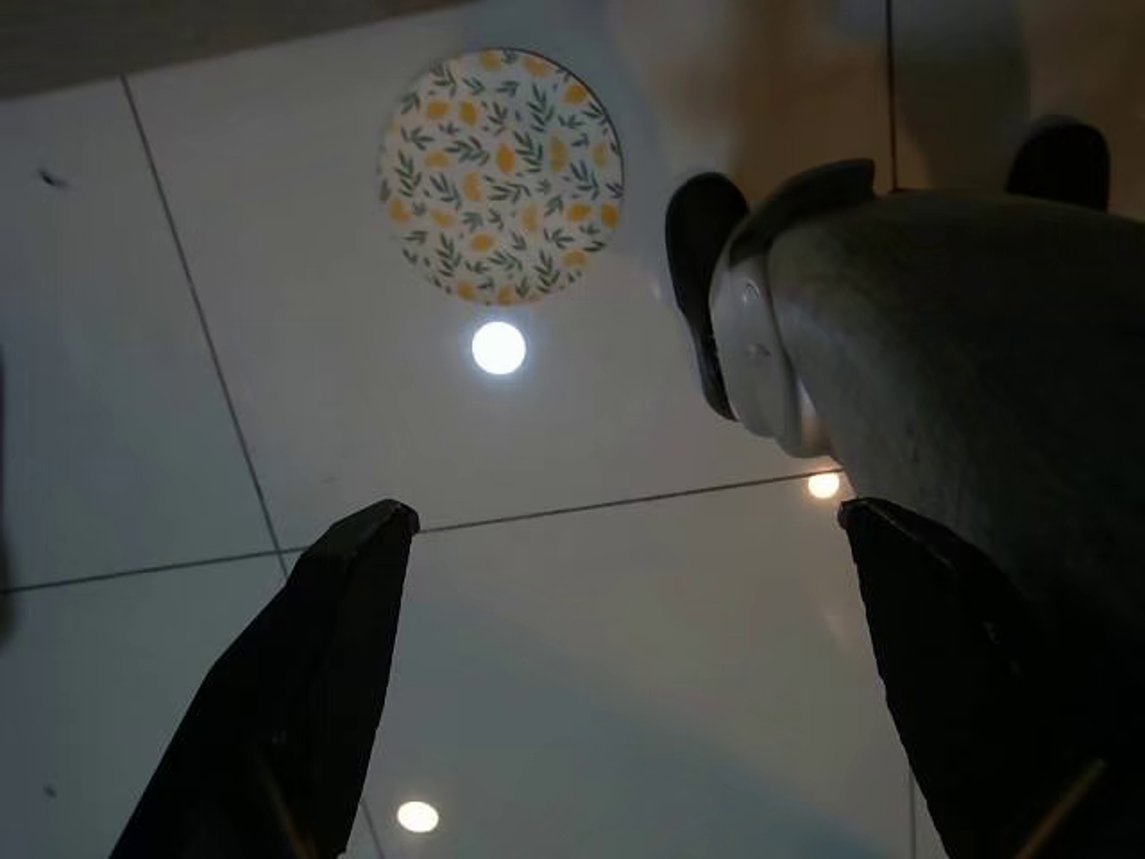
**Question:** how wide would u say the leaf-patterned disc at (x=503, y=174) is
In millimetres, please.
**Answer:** 195mm.

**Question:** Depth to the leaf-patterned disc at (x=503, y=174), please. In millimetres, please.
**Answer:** 587mm.

